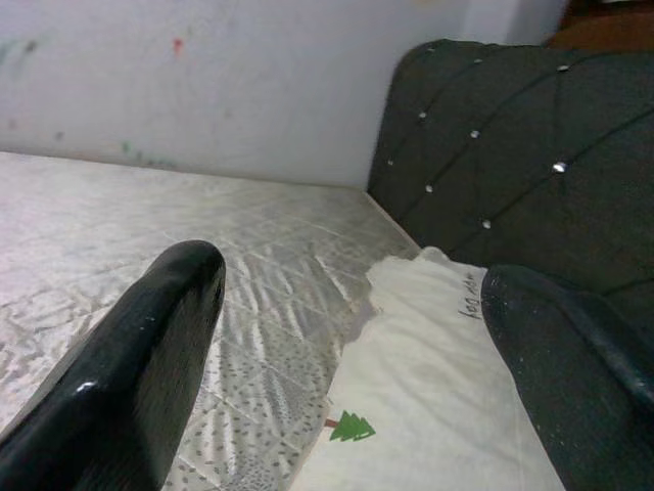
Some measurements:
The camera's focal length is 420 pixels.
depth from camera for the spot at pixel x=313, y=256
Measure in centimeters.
101.1 centimeters.

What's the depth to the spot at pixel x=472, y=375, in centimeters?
48.1 centimeters.

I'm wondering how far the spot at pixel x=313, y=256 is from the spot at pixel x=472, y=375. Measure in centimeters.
58.2 centimeters.

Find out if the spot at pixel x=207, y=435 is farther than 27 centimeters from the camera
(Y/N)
Y.

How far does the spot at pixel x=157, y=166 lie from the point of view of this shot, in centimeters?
134.9 centimeters.

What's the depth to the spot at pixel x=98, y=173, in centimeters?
120.4 centimeters.

